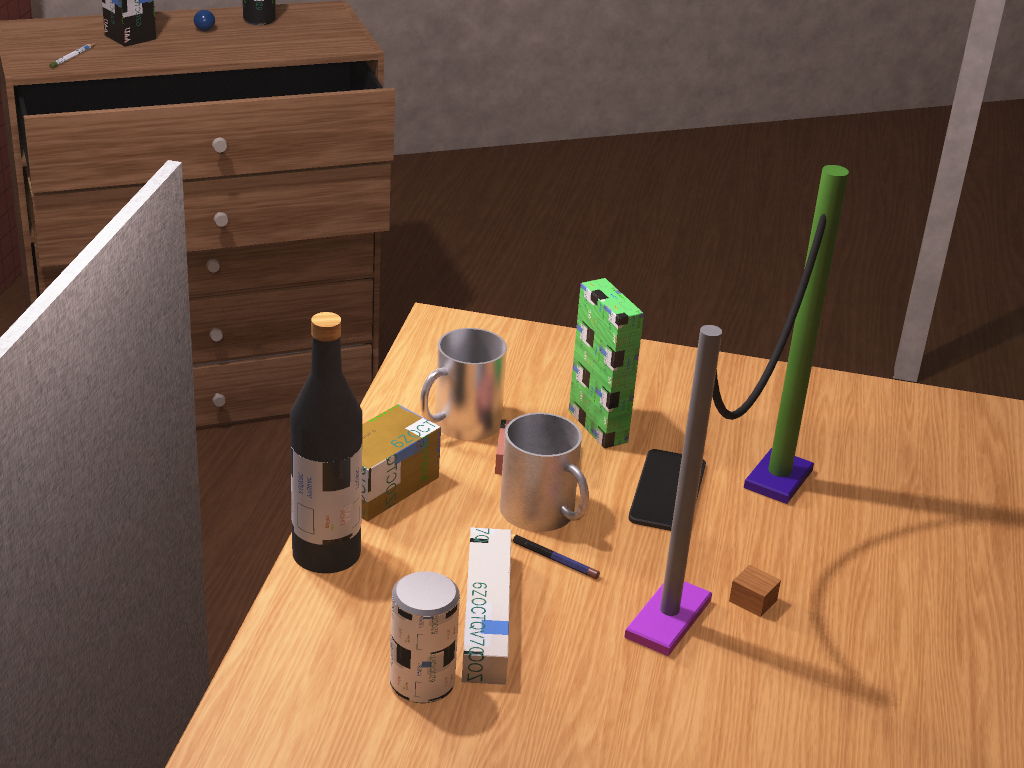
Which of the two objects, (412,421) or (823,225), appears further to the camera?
(412,421)

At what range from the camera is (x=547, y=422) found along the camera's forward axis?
1886 mm

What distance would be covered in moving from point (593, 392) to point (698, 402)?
0.430 metres

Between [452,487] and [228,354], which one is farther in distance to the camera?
[228,354]

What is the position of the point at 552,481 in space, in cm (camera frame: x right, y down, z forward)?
(4.6, 11.0, 183.1)

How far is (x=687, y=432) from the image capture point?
1613 millimetres

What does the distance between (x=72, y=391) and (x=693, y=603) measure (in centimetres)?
82.4

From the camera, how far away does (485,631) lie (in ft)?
5.448

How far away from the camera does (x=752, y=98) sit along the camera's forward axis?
5096 mm

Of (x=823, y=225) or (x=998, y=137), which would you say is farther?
(x=998, y=137)

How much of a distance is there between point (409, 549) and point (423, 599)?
0.259 metres

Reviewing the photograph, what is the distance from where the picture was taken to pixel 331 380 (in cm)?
167.3

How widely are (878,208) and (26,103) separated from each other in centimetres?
249.8

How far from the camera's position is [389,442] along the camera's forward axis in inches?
73.60

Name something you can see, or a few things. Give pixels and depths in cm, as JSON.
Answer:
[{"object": "pencil", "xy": [555, 556], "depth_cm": 181.8}, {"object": "mug", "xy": [542, 478], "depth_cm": 182.6}]

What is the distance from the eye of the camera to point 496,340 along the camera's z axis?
2013 millimetres

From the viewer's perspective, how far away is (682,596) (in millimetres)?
1763

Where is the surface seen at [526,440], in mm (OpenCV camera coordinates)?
(17, 66, 1896)
